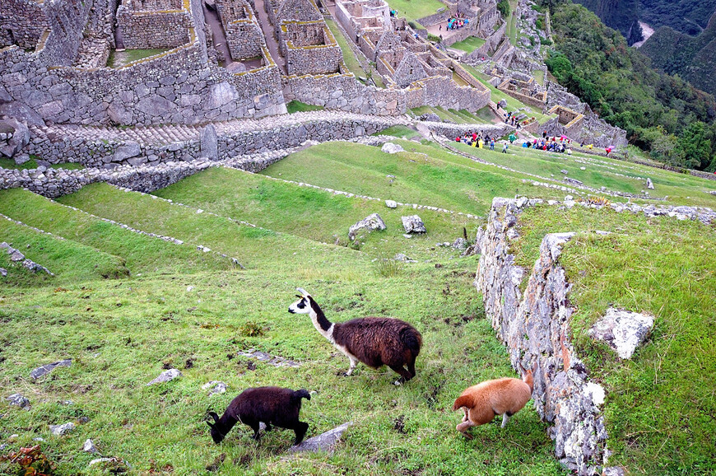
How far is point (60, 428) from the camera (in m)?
7.46
